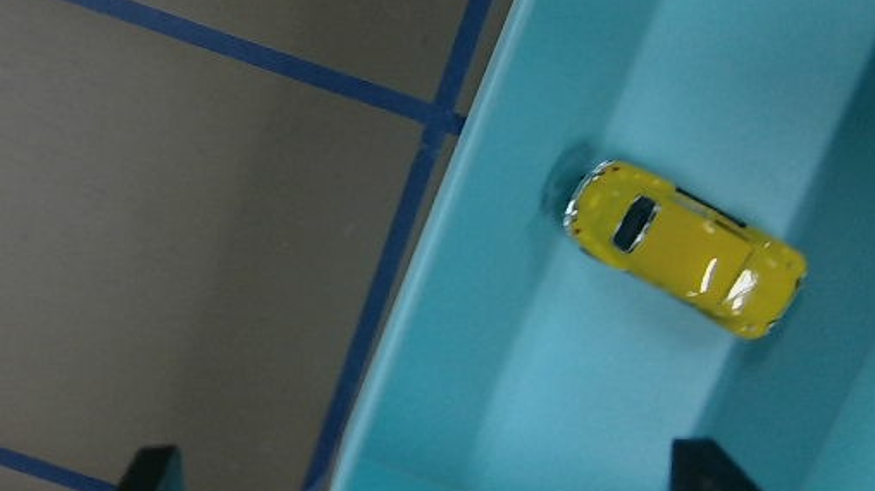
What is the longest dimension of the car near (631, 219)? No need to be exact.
about 11 cm
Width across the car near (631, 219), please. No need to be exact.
about 4 cm
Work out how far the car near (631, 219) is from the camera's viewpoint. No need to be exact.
about 35 cm
